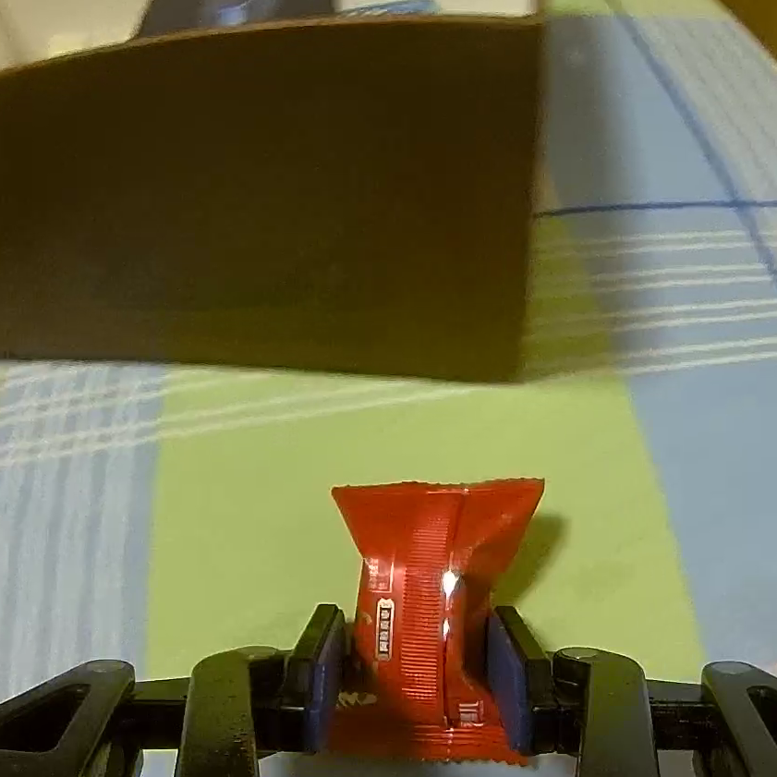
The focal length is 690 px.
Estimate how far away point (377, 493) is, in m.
0.146
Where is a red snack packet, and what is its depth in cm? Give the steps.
Position in the image: (436, 605)
Endpoints: (425, 759), (438, 484)
Size in pixels = sqrt((438 - 425)^2 + (759 - 484)^2) = 275 px
Real size ≈ 5.7 cm
Distance = focal length * real size / size in pixels = 690 * 5.7 / 275 = 14.3 cm
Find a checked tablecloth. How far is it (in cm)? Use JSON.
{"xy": [741, 485], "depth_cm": 18.8}
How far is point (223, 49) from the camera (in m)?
0.114
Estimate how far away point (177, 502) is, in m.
0.199
